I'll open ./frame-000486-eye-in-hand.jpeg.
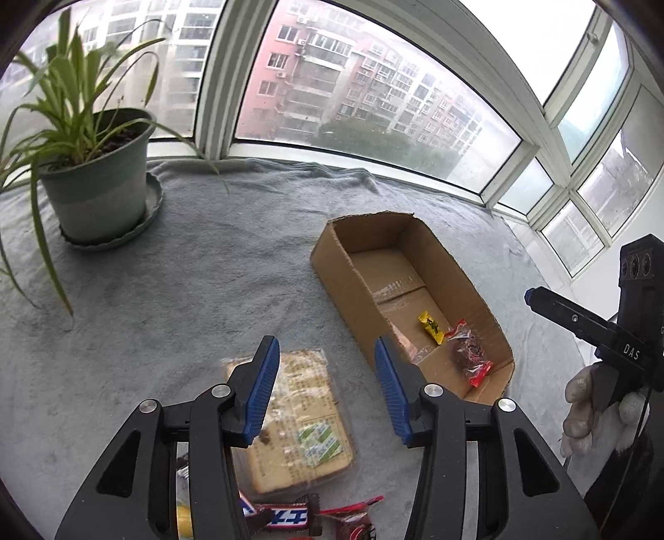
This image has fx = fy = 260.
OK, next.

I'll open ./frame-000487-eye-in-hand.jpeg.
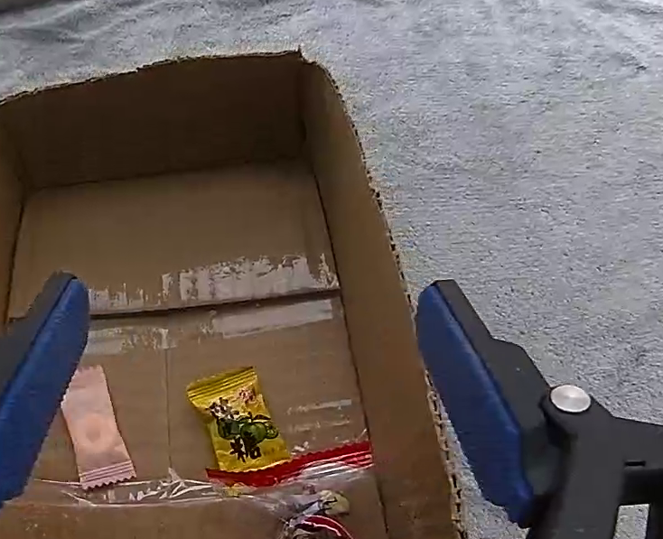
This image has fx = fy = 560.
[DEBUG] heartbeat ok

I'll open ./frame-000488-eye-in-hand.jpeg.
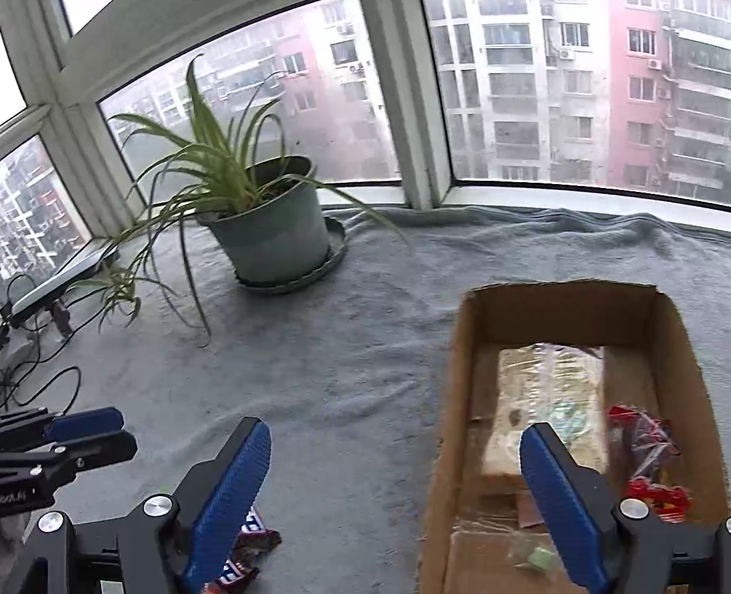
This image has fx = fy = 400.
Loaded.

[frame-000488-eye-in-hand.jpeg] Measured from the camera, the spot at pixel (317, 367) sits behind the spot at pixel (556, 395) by 13.7cm.
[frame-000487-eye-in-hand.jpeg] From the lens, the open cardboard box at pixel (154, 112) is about 24.0cm away.
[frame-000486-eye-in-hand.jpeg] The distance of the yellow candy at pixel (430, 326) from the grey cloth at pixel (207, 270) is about 26.8cm.
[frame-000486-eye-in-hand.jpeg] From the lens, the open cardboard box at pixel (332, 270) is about 26.3cm away.
